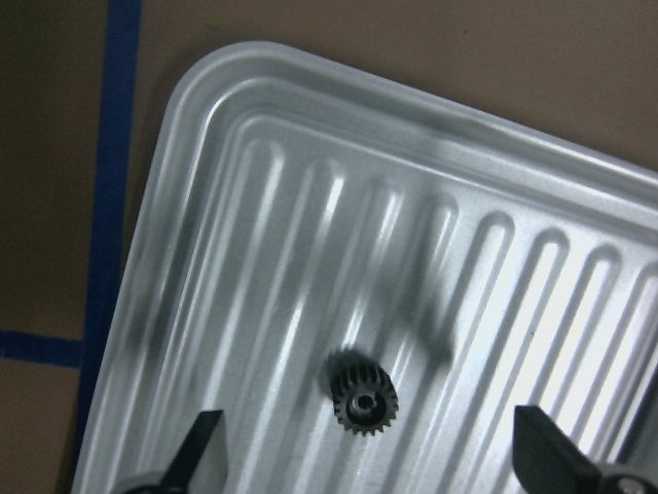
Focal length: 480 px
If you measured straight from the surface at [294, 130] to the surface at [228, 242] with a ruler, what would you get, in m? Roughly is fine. I get 0.04 m.
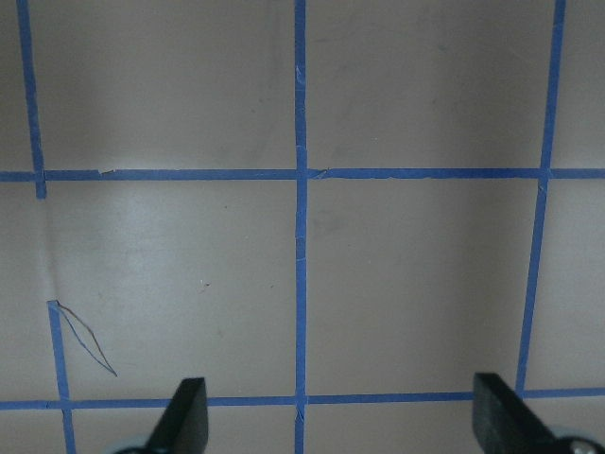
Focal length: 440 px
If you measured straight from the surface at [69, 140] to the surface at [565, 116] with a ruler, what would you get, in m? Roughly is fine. I get 0.47 m.
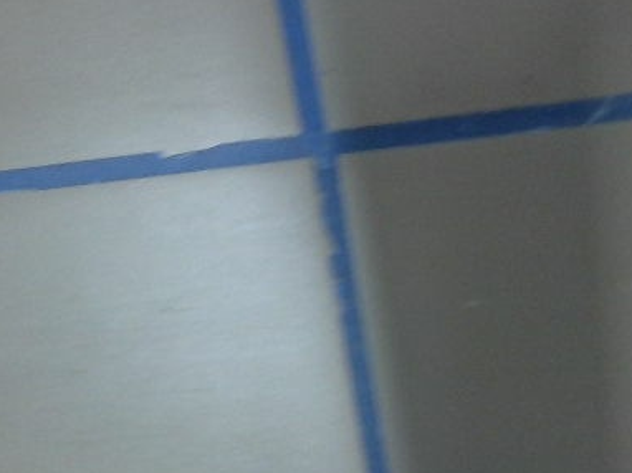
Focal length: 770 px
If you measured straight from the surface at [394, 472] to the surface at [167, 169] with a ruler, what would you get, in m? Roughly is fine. I get 0.17 m.
